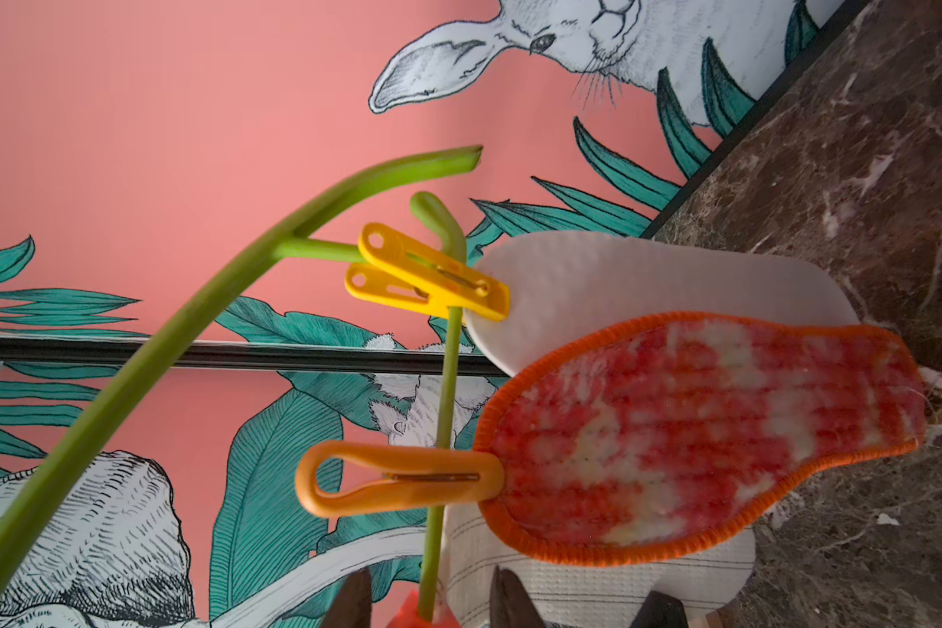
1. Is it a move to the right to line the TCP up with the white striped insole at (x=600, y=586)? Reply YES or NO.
YES
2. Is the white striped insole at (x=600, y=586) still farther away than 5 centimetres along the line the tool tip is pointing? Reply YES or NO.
YES
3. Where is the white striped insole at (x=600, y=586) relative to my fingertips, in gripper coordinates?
8.3 centimetres to the right, then 8.7 centimetres down, then 6.3 centimetres forward
